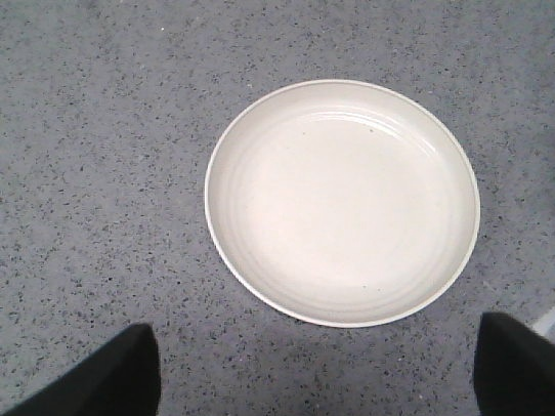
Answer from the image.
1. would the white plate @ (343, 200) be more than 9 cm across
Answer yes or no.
Yes.
